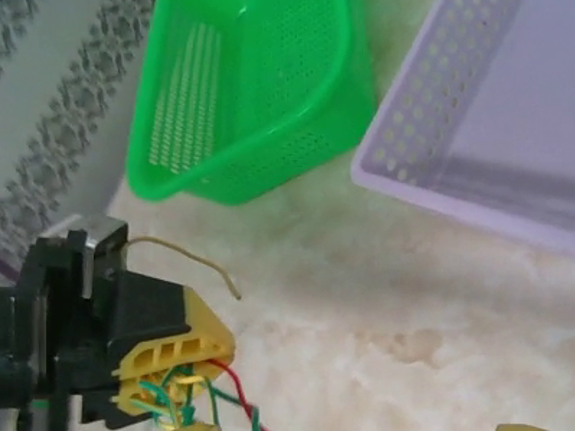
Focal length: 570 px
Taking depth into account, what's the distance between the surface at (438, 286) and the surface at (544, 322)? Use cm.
8.2 cm.
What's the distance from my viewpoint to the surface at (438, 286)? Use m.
0.399 m.
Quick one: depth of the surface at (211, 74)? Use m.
0.699 m.
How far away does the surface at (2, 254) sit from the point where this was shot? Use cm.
75.5 cm.
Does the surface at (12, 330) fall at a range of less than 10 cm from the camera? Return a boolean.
False
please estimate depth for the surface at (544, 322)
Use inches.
13.3 in.
